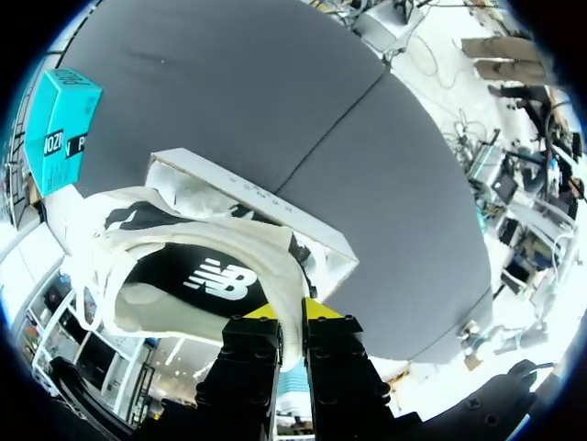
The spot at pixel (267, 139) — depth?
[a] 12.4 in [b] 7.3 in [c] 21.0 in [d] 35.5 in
[a] 12.4 in
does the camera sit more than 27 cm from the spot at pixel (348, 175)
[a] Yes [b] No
[a] Yes
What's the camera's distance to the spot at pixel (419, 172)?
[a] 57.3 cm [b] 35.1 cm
[b] 35.1 cm
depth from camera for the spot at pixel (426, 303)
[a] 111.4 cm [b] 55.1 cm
[b] 55.1 cm
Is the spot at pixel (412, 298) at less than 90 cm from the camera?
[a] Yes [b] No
[a] Yes
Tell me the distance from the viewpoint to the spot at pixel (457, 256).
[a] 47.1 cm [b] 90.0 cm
[a] 47.1 cm
